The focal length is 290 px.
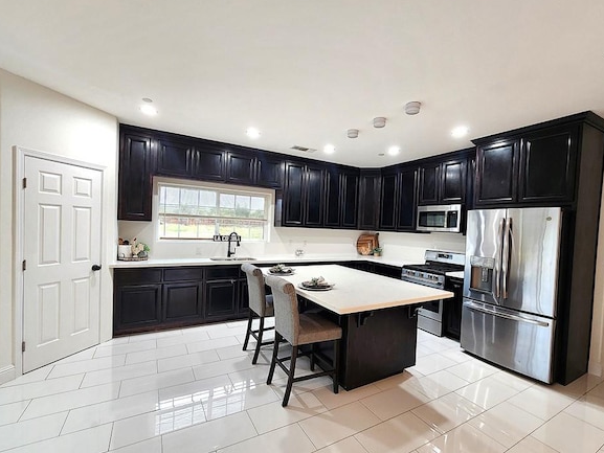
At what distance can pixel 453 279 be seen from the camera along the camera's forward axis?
12.1ft

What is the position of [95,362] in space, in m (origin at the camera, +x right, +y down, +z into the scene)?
(-2.05, 1.36, 2.89)

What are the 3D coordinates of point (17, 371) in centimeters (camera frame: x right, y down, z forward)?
(-252, 130, 258)

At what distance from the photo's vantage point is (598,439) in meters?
1.96

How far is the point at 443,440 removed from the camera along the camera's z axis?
191 centimetres

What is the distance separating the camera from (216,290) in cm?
408

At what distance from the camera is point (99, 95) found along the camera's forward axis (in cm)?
289

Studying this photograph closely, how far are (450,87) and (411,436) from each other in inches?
104

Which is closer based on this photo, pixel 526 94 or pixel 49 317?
pixel 526 94

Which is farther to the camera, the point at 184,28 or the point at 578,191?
the point at 578,191

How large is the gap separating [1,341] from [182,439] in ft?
6.30

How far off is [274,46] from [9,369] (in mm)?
3431

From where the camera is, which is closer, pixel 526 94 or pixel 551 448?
pixel 551 448

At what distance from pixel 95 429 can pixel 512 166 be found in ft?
14.4

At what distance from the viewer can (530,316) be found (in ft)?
9.23

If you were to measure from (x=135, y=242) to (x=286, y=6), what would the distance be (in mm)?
3480

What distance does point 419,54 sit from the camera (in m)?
1.93

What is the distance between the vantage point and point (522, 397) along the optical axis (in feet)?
8.15

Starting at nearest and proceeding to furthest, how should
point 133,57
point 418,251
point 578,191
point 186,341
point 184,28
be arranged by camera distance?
point 184,28 < point 133,57 < point 578,191 < point 186,341 < point 418,251

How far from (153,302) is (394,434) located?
3117mm

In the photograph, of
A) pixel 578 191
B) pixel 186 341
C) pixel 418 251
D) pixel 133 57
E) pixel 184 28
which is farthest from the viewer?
pixel 418 251

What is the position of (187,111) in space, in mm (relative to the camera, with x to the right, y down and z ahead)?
(-1216, -1224, 3161)

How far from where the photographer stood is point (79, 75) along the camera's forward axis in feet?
8.24
